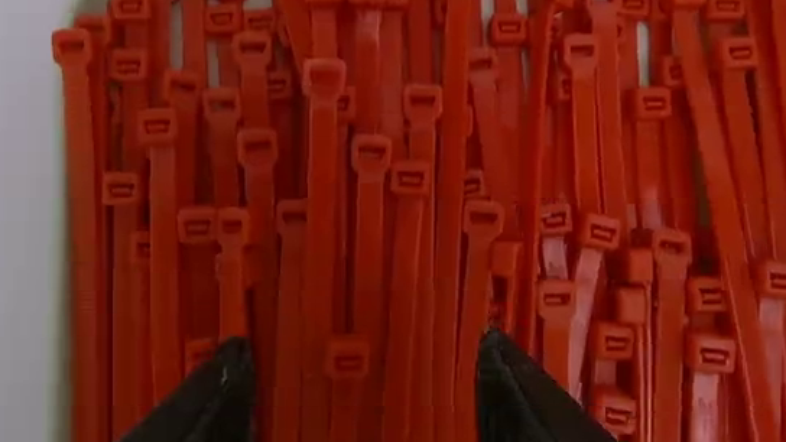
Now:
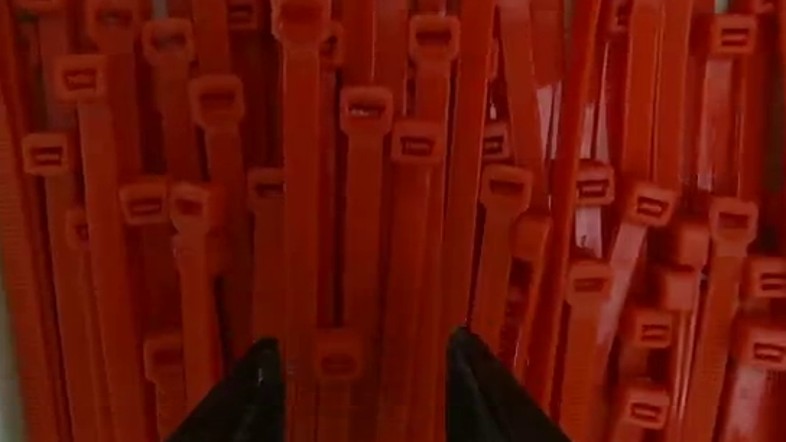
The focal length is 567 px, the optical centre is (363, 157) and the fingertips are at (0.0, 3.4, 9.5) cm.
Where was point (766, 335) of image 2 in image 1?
[710, 342]
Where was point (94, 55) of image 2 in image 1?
[168, 109]
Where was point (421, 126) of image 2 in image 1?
[414, 163]
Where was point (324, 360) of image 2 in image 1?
[336, 359]
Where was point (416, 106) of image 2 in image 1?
[410, 152]
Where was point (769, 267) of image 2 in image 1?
[706, 284]
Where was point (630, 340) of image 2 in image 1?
[597, 351]
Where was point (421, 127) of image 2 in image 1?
[414, 164]
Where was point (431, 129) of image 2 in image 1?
[421, 165]
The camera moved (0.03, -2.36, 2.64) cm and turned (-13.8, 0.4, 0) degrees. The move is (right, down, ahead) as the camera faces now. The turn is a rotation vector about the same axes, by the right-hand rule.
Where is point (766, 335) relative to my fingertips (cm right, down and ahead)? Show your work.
Match in image 1: (710, 342)
Lens distortion: small
With the camera's turn undone = (710, 342) rotated by (13.8, -0.4, 0) degrees = (689, 199)
Disparity in y = 199 - 335 = -136 px
Pixels from centre = 199 - 157 = 42 px
Depth = (focal length * move down - pixels from centre * move ahead) / disparity = (567 * (-2.36) - 42 * 2.64) / (-136) = (-1338.12 - 110.88) / (-136) = -1449 / (-136) = 10.7 cm
Right of the camera = (x - centre x) * depth / focal length = (766 - 363) * 10.7 / 567 = 7.6 cm
Down from the camera = (y - centre y) * depth / focal length = (335 - 157) * 10.7 / 567 = 3.4 cm
From the fingertips = (right, down, depth) - fingertips = (7.6, 3.4, 10.7) - (0.0, 3.4, 9.5) = (7.6, 0.0, 1.2) cm
Between the fingers? no
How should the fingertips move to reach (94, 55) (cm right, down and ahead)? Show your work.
Match in image 1: (168, 109)
Lens distortion: small
With the camera's turn undone = (168, 109) rotated by (13.8, -0.4, 0) degrees = (153, -35)
Disparity in y = -35 - 55 = -90 px
Pixels from centre = -35 - 157 = -192 px
Depth = (focal length * move down - pixels from centre * move ahead) / disparity = (567 * (-2.36) - (-192) * 2.64) / (-90) = (-1338.12 - (-506.88)) / (-90) = -831.24 / (-90) = 9.2 cm
Right of the camera = (x - centre x) * depth / focal length = (94 - 363) * 9.2 / 567 = -4.4 cm
Down from the camera = (y - centre y) * depth / focal length = (55 - 157) * 9.2 / 567 = -1.7 cm
From the fingertips = (right, down, depth) - fingertips = (-4.4, -1.7, 9.2) - (0.0, 3.4, 9.5) = (-4.4, -5.1, -0.3) cm
Between the fingers? no
